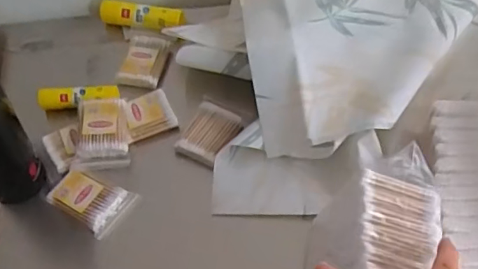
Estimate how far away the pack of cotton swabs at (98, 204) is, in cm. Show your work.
Opposite edges: (64, 176), (120, 219)
Real span ≈ 8.1 cm
Span in the image = √((120 - 64)² + (219 - 176)²) = 71 px
Focal length ≈ 510 px
Distance = focal length · real span / span in the image = 510 · 8.1 / 71 = 58.2 cm
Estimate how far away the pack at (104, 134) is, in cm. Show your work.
Opposite edges: (100, 99), (100, 169)
Real span ≈ 8.2 cm
Span in the image = 169 - 99 = 70 px
Distance = focal length · real span / span in the image = 510 · 8.2 / 70 = 59.7 cm
